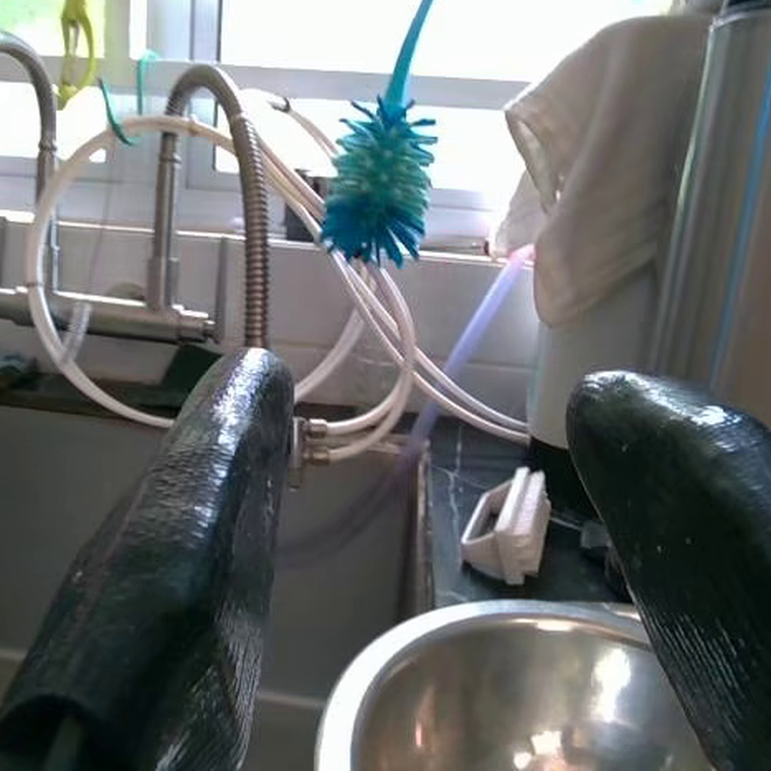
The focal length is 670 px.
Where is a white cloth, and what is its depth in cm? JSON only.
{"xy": [601, 127], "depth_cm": 34.0}
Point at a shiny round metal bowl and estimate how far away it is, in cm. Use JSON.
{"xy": [496, 684], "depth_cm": 17.7}
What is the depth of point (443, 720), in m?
0.166
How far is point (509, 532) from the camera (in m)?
0.278
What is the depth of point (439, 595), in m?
0.268
